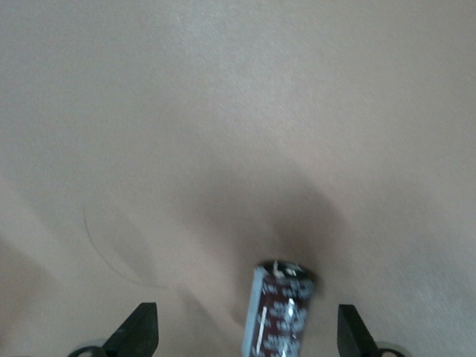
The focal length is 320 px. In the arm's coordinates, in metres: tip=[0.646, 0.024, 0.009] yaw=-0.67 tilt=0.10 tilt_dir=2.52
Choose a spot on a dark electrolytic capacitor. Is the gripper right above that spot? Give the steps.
Dark electrolytic capacitor: at (282, 287)
Where the gripper would land: (247, 322)
Gap right in the picture: about 0.020 m
Gap up in the picture: about 0.023 m
Picture right, in the arm's axes = (cos(yaw), sin(yaw)) = (cos(-0.67), sin(-0.67)) = (0.784, -0.621)
Picture up, in the arm's axes = (-sin(yaw), cos(yaw)) = (0.621, 0.784)
Move = gap right * picture right + gap up * picture up = 0.020 * (0.784, -0.621) + 0.023 * (0.621, 0.784) = (0.030, 0.006) m
New position = tip + move = (0.646, 0.024) + (0.030, 0.006) = (0.676, 0.030) m
Length of the move = sqrt(0.030^2 + 0.006^2) = 0.031 m
Lined up (within 0.02 m)? 0.031 >= 0.02, so no
